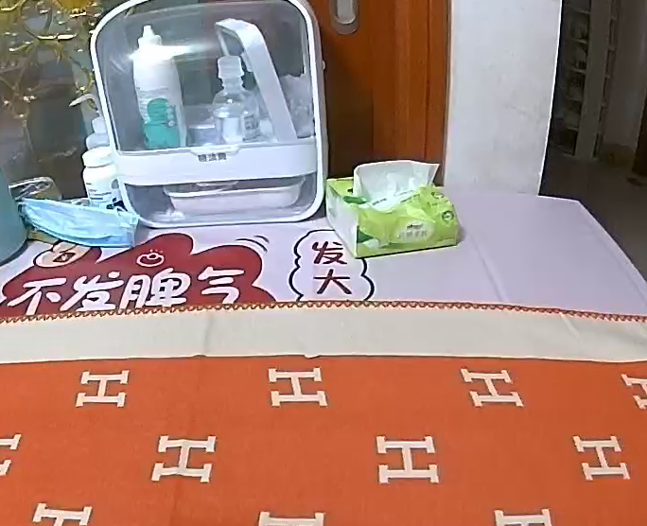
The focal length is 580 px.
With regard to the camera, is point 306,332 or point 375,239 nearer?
point 306,332

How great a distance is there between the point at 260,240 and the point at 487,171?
1.221 ft

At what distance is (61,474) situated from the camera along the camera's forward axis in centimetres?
39.7

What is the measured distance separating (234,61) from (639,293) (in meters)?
0.55

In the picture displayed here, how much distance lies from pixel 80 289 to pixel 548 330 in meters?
0.51

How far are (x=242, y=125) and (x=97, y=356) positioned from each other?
1.053 ft

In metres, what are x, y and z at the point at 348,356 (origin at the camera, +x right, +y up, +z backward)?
(0.023, -0.084, -0.523)

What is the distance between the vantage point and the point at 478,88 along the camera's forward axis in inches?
30.53

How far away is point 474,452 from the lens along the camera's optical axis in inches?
16.97

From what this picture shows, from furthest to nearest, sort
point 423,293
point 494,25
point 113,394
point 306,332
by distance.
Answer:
1. point 494,25
2. point 423,293
3. point 306,332
4. point 113,394

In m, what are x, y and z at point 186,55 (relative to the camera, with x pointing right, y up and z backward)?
(-0.148, 0.258, -0.657)

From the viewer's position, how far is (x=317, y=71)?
632 mm

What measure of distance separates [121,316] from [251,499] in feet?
0.88

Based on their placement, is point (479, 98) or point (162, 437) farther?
point (479, 98)

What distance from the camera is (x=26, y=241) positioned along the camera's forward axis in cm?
72.1

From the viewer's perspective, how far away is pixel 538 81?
2.530 ft

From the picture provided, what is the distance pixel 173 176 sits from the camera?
66.7cm

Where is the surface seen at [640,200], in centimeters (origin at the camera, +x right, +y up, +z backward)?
(169.1, 45.2, -277.1)

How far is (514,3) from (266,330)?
0.56 metres

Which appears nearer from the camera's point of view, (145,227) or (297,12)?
(297,12)

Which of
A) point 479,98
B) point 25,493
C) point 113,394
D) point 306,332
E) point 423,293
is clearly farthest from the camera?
point 479,98

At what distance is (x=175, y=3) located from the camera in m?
0.63

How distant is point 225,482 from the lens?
0.40 meters
